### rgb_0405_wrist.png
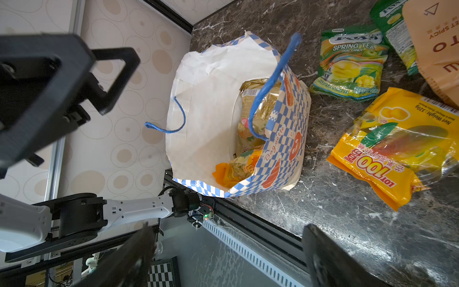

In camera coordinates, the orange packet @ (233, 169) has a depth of 35.1 cm.
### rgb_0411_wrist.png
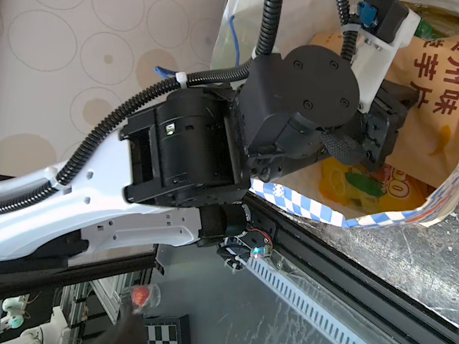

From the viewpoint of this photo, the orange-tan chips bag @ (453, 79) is 29.0 cm away.
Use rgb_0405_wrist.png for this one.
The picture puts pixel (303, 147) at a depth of 33.7 cm.
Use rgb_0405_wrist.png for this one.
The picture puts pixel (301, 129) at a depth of 28.8 cm.
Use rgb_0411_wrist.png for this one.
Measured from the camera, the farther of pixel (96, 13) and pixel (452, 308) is pixel (96, 13).
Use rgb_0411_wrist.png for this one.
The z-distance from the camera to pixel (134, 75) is 80.6 cm.
